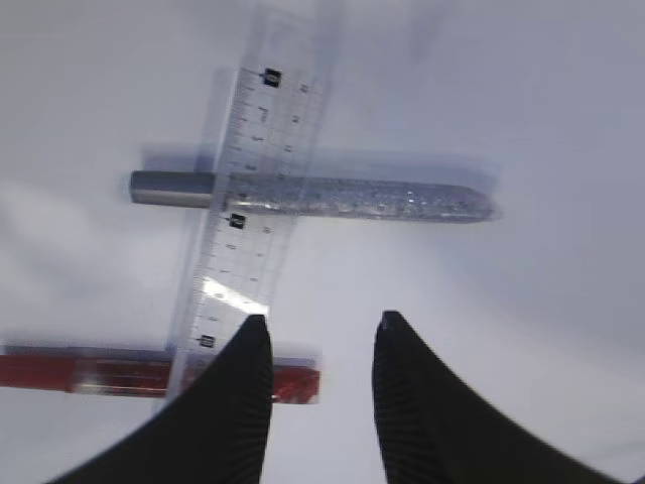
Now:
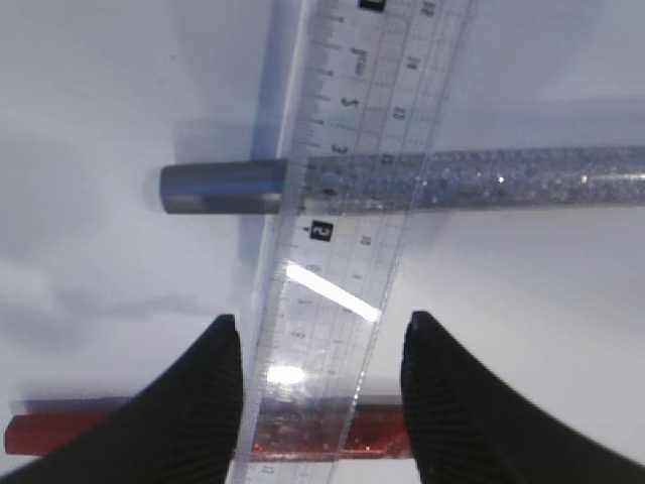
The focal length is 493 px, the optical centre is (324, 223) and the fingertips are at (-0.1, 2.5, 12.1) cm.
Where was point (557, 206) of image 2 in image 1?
[390, 218]
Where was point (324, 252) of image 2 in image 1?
[238, 236]
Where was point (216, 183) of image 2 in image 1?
[168, 182]
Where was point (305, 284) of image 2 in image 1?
[225, 258]
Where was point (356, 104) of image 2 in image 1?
[261, 140]
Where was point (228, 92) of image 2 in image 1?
[181, 124]
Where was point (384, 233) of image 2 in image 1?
[279, 226]
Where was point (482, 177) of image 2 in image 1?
[342, 194]
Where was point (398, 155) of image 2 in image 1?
[288, 175]
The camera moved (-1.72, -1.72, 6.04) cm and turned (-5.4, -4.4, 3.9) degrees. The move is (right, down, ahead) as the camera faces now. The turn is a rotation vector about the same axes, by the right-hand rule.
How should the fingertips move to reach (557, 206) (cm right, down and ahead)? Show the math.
Match in image 1: (390, 218)
Lens distortion: small
Without the rotation = (390, 218) rotated by (5.4, 4.4, -3.9) degrees = (427, 165)
Parallax in x = 427 − 557 = -130 px
Pixels from centre = 427 − 324 = 103 px
Depth = (focal length × move right − pixels from centre × move ahead) / parallax = (493 × (-1.72) − 103 × 6.04) / (-130) = (-847.96 − 622.12) / (-130) = -1470.08 / (-130) = 11.3 cm
Right of the camera = (x − centre x) × depth / focal length = (557 − 324) × 11.3 / 493 = 5.3 cm
Down from the camera = (y − centre y) × depth / focal length = (206 − 223) × 11.3 / 493 = -0.4 cm
Offset = (right, down, depth) − fingertips = (5.3, -0.4, 11.3) − (-0.1, 2.5, 12.1) = (5.4, -2.9, -0.8) cm
Between the fingers? no
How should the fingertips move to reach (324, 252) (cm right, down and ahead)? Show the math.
Match in image 1: (238, 236)
Lens distortion: small
Without the rotation = (238, 236) rotated by (5.4, 4.4, -3.9) degrees = (276, 194)
Parallax in y = 194 − 252 = -58 px
Pixels from centre = 194 − 223 = -29 px
Depth = (focal length × move down − pixels from centre × move ahead) / parallax = (493 × (-1.72) − (-29) × 6.04) / (-58) = (-847.96 − (-175.16)) / (-58) = -672.8 / (-58) = 11.6 cm
Right of the camera = (x − centre x) × depth / focal length = (324 − 324) × 11.6 / 493 = 0.0 cm
Down from the camera = (y − centre y) × depth / focal length = (252 − 223) × 11.6 / 493 = 0.7 cm
Offset = (right, down, depth) − fingertips = (0.0, 0.7, 11.6) − (-0.1, 2.5, 12.1) = (0.1, -1.8, -0.5) cm
Between the fingers? no
